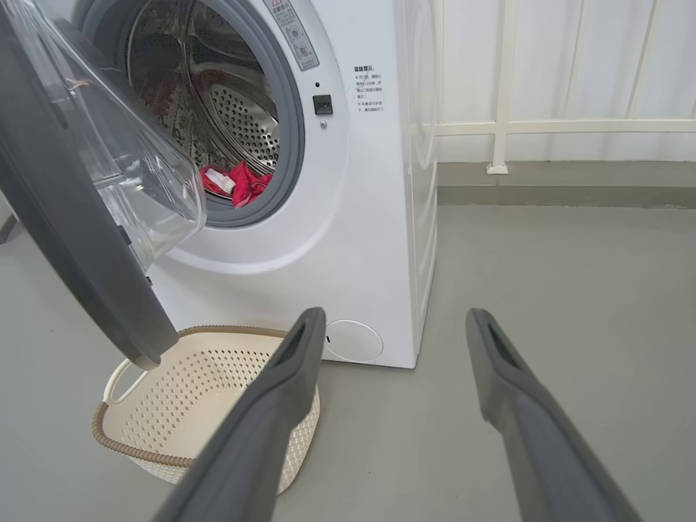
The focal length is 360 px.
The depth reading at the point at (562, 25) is 107.7 centimetres.
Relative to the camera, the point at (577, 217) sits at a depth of 109.6 centimetres.
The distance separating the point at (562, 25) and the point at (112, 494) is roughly 160.8 centimetres.
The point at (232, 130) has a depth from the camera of 92.9 centimetres.
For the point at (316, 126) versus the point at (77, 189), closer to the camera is the point at (77, 189).
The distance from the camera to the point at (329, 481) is 52.4 centimetres.
